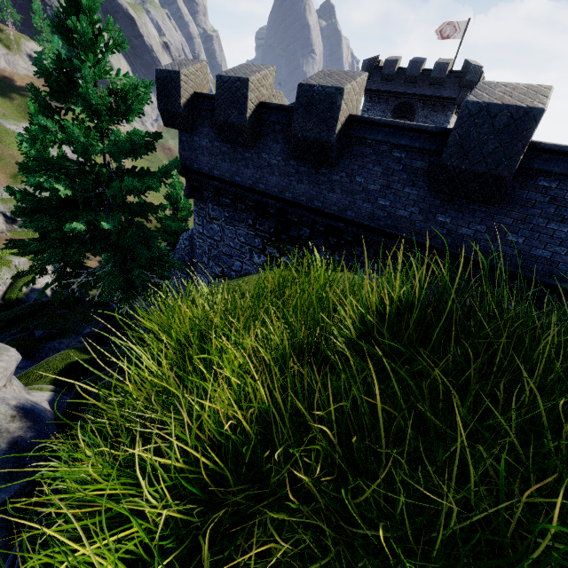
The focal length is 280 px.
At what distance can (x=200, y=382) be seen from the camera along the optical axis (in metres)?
1.85

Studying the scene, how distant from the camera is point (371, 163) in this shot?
7500 mm

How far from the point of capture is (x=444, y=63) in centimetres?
2738

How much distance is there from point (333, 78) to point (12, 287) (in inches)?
989

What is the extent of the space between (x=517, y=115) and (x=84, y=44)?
10.9 metres

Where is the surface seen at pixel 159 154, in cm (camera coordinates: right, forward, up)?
(-3148, 7169, 3260)

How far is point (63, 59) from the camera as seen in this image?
8.77 metres

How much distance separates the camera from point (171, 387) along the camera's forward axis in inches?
80.0

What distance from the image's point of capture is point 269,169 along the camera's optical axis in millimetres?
9328

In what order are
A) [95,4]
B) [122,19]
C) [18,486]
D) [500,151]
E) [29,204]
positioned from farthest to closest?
[122,19], [29,204], [95,4], [500,151], [18,486]

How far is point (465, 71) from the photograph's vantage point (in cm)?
2689

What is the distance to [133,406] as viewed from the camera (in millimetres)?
1936

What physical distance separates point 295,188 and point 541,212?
19.9ft

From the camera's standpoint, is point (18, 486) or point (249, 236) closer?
point (18, 486)

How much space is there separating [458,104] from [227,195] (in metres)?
30.0

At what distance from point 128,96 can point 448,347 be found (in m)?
10.9

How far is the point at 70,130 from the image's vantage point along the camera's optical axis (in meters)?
7.72

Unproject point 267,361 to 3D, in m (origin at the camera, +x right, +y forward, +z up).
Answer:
(-0.13, 2.17, -0.59)

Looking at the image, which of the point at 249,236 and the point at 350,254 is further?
the point at 249,236

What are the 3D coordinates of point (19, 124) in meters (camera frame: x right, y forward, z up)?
(-43.26, 46.38, 26.01)

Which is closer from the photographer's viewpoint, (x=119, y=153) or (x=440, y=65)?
(x=119, y=153)

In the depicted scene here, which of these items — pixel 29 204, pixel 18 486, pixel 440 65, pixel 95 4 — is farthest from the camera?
pixel 440 65

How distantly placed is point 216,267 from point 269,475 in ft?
40.5
